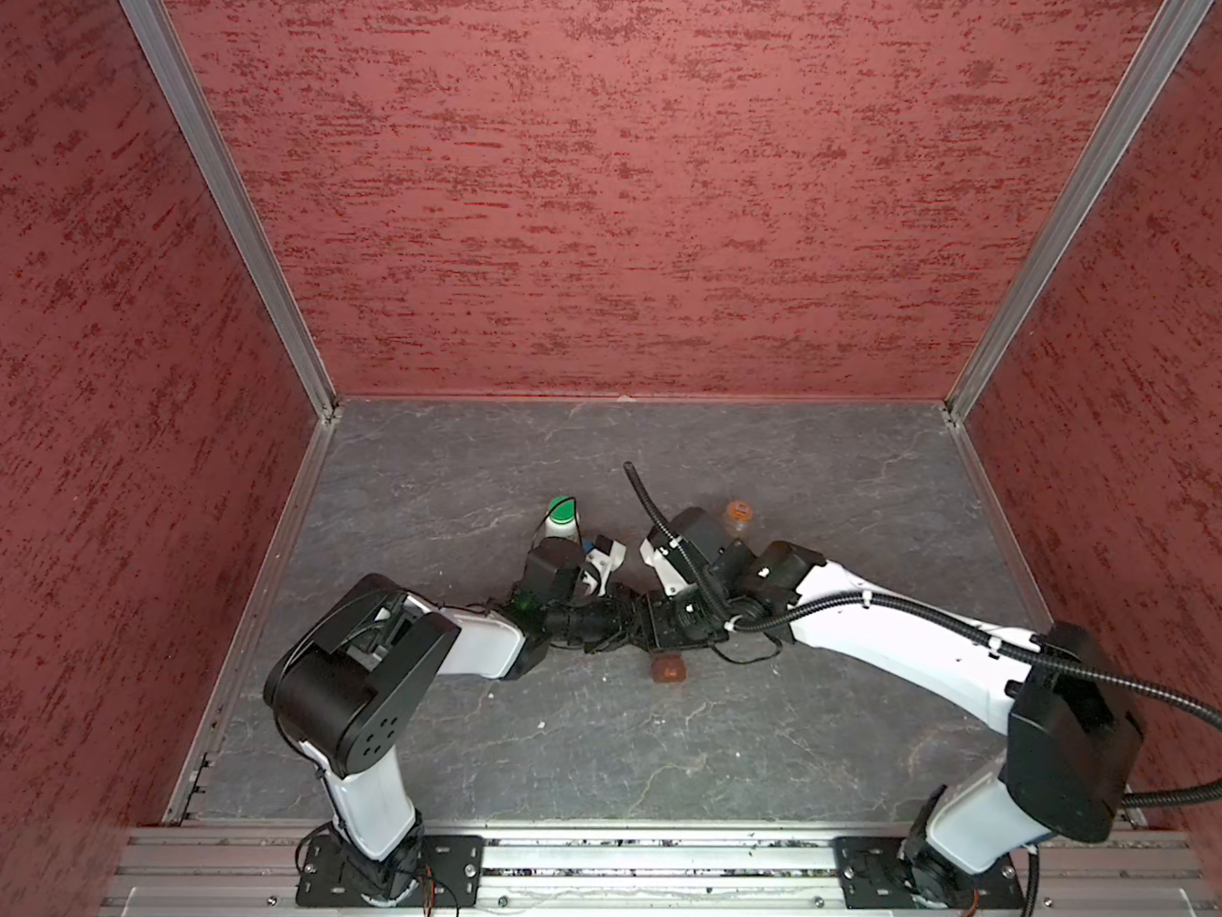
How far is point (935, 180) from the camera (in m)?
0.931
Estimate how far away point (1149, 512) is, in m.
0.836
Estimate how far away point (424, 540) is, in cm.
105.7
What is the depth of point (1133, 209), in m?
0.861
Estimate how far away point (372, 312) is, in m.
1.124
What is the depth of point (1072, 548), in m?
0.968
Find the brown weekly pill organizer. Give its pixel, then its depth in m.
(670, 668), 0.865 m
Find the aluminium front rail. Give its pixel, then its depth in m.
(159, 874), 0.780 m
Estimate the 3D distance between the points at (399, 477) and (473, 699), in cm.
41.8
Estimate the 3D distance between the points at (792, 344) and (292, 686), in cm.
94.5
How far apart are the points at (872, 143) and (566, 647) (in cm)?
77.5
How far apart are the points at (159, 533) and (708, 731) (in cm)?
74.0
